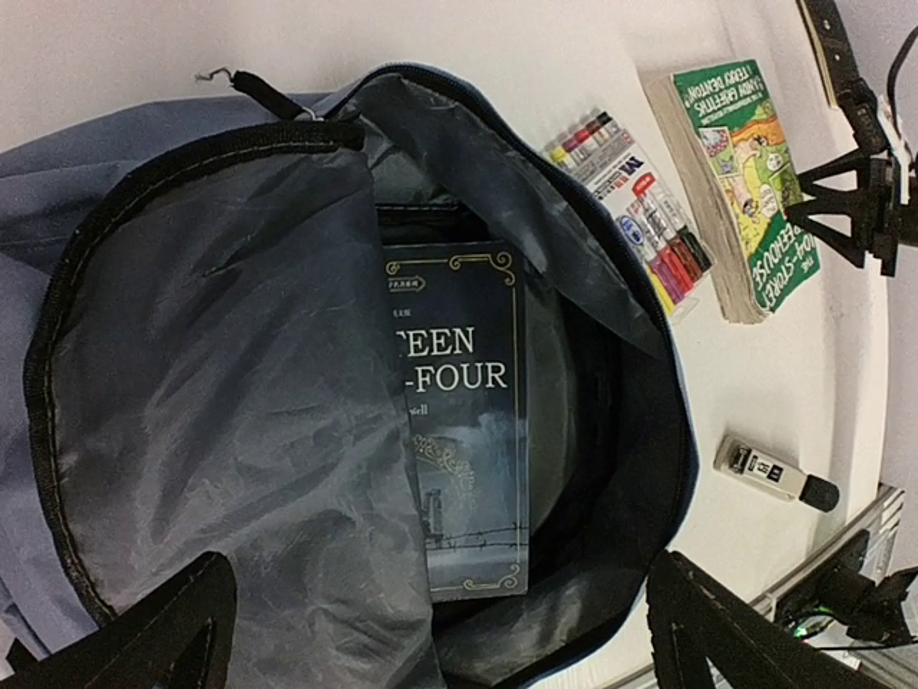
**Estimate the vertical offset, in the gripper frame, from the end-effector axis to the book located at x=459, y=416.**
down 0.065 m

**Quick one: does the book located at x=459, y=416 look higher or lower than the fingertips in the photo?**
higher

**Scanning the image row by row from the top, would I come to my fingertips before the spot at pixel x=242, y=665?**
yes

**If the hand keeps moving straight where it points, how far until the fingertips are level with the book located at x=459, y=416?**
0.156 m

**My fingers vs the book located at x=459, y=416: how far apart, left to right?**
right 0.006 m

